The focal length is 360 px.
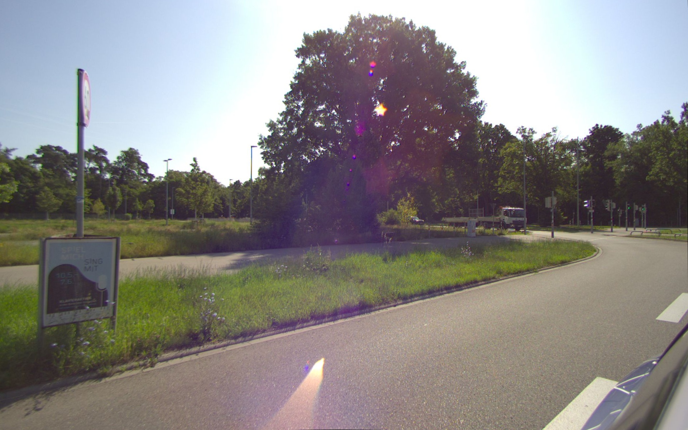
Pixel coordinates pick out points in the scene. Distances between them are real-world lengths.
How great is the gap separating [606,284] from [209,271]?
8.77 m

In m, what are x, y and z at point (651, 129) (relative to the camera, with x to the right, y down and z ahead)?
(57.15, -14.35, 65.12)

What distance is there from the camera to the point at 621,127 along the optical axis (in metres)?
78.0

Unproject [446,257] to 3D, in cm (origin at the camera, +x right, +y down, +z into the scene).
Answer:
(323, 134, 1073)

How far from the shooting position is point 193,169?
33038 mm

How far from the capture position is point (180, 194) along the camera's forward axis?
31.5 meters

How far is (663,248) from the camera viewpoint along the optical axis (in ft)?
55.7

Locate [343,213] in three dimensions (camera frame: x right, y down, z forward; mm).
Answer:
(196, 94, 17595)

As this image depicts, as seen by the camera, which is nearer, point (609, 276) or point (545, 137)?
point (609, 276)

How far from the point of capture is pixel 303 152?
103 ft

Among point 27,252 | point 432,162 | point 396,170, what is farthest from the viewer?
point 396,170

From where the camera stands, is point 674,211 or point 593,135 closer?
point 674,211

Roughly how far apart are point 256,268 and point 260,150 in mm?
28462

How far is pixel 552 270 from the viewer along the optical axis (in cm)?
1021

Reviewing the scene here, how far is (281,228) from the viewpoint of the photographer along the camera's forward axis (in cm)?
1544

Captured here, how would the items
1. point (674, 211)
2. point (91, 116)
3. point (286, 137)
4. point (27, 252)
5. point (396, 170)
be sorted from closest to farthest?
point (91, 116), point (27, 252), point (286, 137), point (396, 170), point (674, 211)

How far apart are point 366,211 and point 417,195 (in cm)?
2551

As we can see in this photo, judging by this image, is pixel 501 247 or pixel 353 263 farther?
pixel 501 247

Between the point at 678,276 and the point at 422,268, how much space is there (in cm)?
635

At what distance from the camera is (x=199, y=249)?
1249 cm

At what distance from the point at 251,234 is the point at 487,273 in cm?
955

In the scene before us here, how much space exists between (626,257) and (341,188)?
12.1 m

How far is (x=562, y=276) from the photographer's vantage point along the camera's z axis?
899cm
